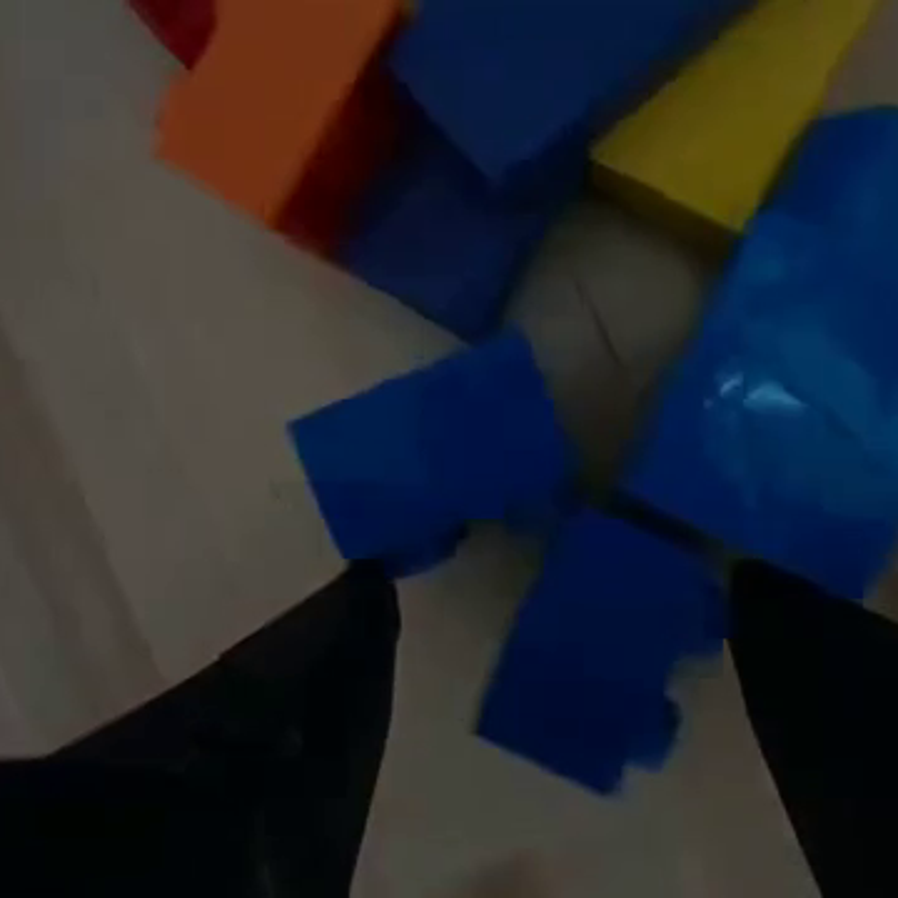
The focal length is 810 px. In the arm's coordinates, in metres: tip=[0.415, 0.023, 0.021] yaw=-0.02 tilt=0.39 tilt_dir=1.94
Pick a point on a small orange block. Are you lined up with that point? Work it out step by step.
Small orange block: at (258, 108)
Going straight down, the gripper lands at: (584, 597)
Error right in the image ≈ -0.040 m
Error up in the image ≈ 0.062 m
Image right, in the arm's axes = (cos(yaw), sin(yaw)) = (cos(-0.02), sin(-0.02)) = (1.000, -0.020)
Image up, in the arm's axes = (-sin(yaw), cos(yaw)) = (0.020, 1.000)
Move = error right × image right + error up × image up = -0.040 × (1.000, -0.020) + 0.062 × (0.020, 1.000) = (-0.039, 0.063) m
New position = tip + move = (0.415, 0.023) + (-0.039, 0.063) = (0.376, 0.086) m
Length of the move = √((-0.039)² + 0.063²) = 0.074 m
Lined up (within 0.02 m)? 0.074 ≥ 0.02, so no
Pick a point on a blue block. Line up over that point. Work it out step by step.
Blue block: at (435, 452)
Going straight down, the gripper lands at: (584, 597)
Error right in the image ≈ -0.017 m
Error up in the image ≈ 0.020 m
Image right, in the arm's axes = (cos(yaw), sin(yaw)) = (cos(-0.02), sin(-0.02)) = (1.000, -0.020)
Image up, in the arm's axes = (-sin(yaw), cos(yaw)) = (0.020, 1.000)
Move = error right × image right + error up × image up = -0.017 × (1.000, -0.020) + 0.020 × (0.020, 1.000) = (-0.017, 0.020) m
New position = tip + move = (0.415, 0.023) + (-0.017, 0.020) = (0.398, 0.043) m
Length of the move = √((-0.017)² + 0.020²) = 0.026 m
Lined up before moving (within 0.02 m)? 0.026 ≥ 0.02, so no
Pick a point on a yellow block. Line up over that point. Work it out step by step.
Yellow block: at (689, 158)
Going straight down, the gripper lands at: (584, 597)
Error right in the image ≈ 0.014 m
Error up in the image ≈ 0.059 m
Image right, in the arm's axes = (cos(yaw), sin(yaw)) = (cos(-0.02), sin(-0.02)) = (1.000, -0.020)
Image up, in the arm's axes = (-sin(yaw), cos(yaw)) = (0.020, 1.000)
Move = error right × image right + error up × image up = 0.014 × (1.000, -0.020) + 0.059 × (0.020, 1.000) = (0.015, 0.059) m
New position = tip + move = (0.415, 0.023) + (0.015, 0.059) = (0.430, 0.082) m
Length of the move = √(0.015² + 0.059²) = 0.061 m
Lined up before moving (within 0.02 m)? 0.061 ≥ 0.02, so no
